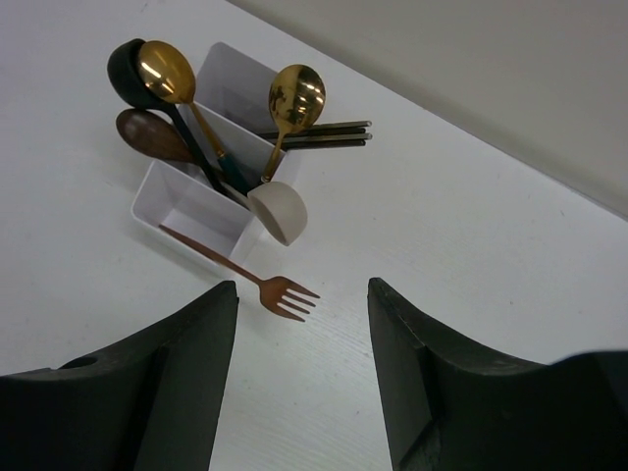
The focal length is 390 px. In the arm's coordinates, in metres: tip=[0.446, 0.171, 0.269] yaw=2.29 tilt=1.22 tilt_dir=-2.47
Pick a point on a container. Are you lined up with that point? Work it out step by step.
Container: pixel (197, 210)
Going straight down, the gripper lands at: (274, 342)
Gap right in the picture ≈ -0.080 m
Gap up in the picture ≈ 0.122 m
Picture right, in the arm's axes = (cos(yaw), sin(yaw)) = (cos(2.29), sin(2.29)) = (-0.659, 0.752)
Picture up, in the arm's axes = (-sin(yaw), cos(yaw)) = (-0.752, -0.659)
Move = gap right × picture right + gap up × picture up = -0.080 × (-0.659, 0.752) + 0.122 × (-0.752, -0.659) = (-0.039, -0.141) m
Target = tip + move = (0.446, 0.171) + (-0.039, -0.141) = (0.407, 0.030) m
Distance to move = √((-0.039)² + (-0.141)²) = 0.146 m
Lined up (within 0.02 m)? 0.146 ≥ 0.02, so no
